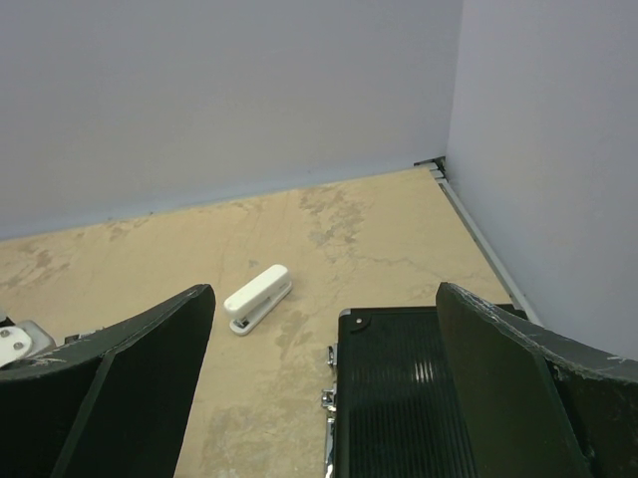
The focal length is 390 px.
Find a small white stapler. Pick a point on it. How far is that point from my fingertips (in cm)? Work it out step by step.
Where the fingertips would meet: pixel (323, 292), depth ≈ 14.9 cm
Small white stapler: pixel (257, 298), depth ≈ 50.0 cm
Forward = object depth − fingertip depth = 50.0 − 14.9 = 35.1 cm
Right of the fingertips ≈ -8.7 cm
Down from the fingertips ≈ 5.0 cm
Straight-line distance = √(forward² + right² + down²) = √(35.1² + (-8.7)² + 5.0²) = 36.5 cm
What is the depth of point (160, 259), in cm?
63.5
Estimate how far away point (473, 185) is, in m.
0.680
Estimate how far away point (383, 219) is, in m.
0.650
